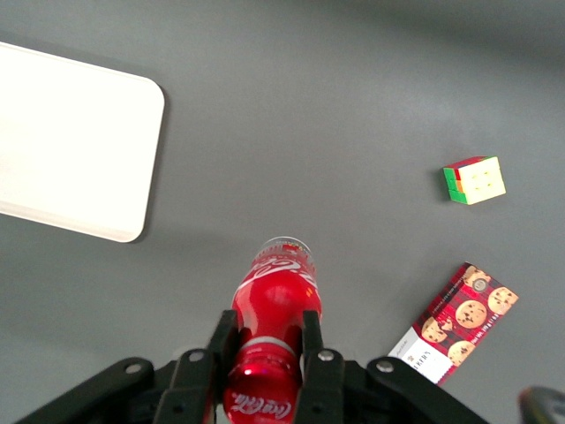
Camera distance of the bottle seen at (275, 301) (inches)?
7in.

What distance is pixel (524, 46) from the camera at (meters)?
0.51m.

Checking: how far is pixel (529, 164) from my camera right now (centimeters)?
54cm.

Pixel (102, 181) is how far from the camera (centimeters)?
56cm.

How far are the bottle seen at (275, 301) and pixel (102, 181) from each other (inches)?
19in.

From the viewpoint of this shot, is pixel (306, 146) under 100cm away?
Yes.

